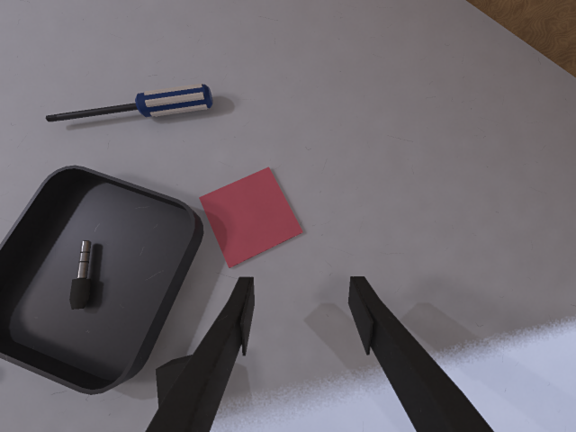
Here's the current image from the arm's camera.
left/right + up/down from the tool axis to point (387, 94)
Answer in mm. A rough figure will do.
93 mm to the right and 131 mm up, roughly.
Sideways move to line up with the screwdriver near (153, 103), please. Answer in mm. A rough figure will do.
Roughly 128 mm to the left for the screwdriver near (153, 103).
Could you tell me the side and height adjustment to line the gripper up with the tile near (249, 216) in mm? A rough figure will do.
41 mm to the left and 28 mm up, then it's aligned.
How far away is the plug near (83, 280) from the hand's fingertips in mm? A rough figure will do.
Looks like 165 mm.
How far off are the gripper fingertips from the tray near (116, 274) in mm? A rough figure will do.
The gap is 150 mm.
alignment move for point (262, 64) in mm? A rough figure will do.
Approximately 34 mm to the left and 162 mm up.
In the photo, does point (330, 296) appear to the left of the hand? Write 1 for yes and 0 for no.
0
